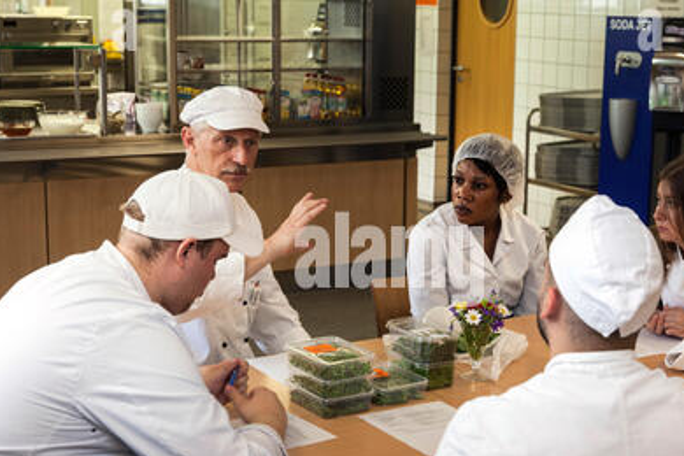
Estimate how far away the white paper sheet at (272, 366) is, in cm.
291.4
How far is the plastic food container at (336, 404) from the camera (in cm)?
256.6
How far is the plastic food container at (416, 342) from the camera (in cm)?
280.3
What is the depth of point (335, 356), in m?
2.61
